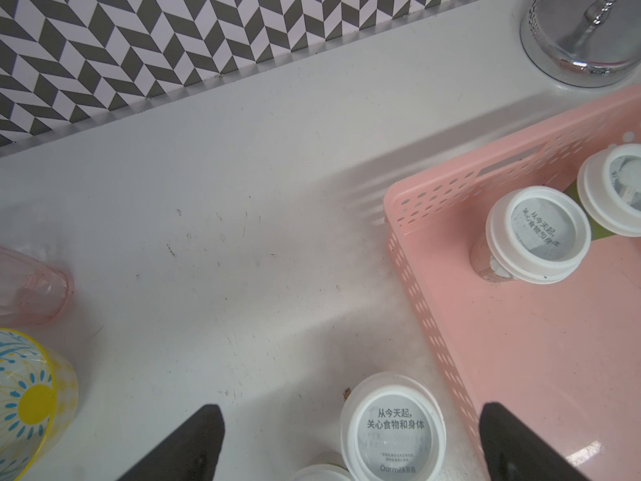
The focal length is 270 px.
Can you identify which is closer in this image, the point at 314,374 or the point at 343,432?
the point at 343,432

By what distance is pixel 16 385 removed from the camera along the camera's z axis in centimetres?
25.0

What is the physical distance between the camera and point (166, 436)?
243 mm

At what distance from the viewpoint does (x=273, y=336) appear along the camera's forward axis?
262 millimetres

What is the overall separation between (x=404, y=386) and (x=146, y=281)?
26.9 centimetres

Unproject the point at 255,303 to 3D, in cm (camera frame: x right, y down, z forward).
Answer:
(-6.5, 6.1, 27.3)

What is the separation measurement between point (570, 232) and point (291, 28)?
14.40 inches

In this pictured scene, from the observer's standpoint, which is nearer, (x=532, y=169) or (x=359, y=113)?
(x=532, y=169)

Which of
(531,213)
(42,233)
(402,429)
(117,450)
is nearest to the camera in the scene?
(402,429)

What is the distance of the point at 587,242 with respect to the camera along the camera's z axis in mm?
189

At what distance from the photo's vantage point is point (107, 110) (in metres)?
0.366

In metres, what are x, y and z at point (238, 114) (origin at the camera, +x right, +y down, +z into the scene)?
(-0.102, -0.147, 0.350)

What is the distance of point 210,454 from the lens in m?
0.083

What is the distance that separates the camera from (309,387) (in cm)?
24.6

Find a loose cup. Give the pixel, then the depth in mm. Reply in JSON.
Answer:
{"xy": [393, 432], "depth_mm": 172}

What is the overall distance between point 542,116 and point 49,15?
1.740 ft

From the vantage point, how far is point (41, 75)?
317 millimetres
